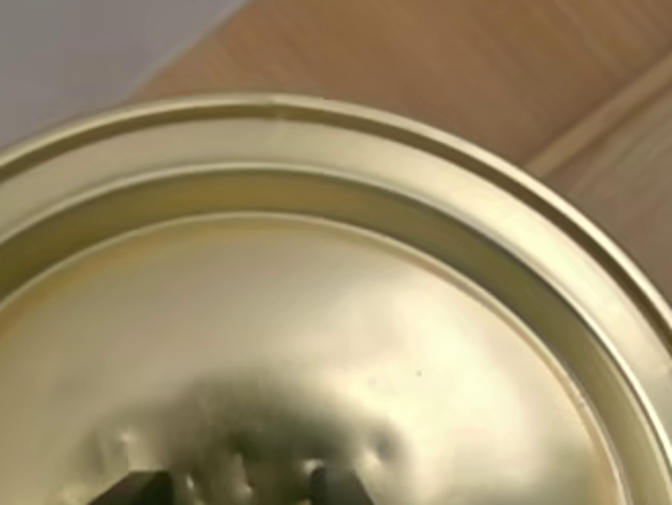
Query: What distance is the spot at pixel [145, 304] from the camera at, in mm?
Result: 141 mm.
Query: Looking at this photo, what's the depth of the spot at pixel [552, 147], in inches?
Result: 12.6 in.
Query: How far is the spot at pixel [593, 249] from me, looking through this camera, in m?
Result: 0.134 m.
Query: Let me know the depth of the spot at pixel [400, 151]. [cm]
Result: 13.4 cm.
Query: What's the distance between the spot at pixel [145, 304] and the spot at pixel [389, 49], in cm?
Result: 24.9 cm.
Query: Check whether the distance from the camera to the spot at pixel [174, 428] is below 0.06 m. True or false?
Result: False.
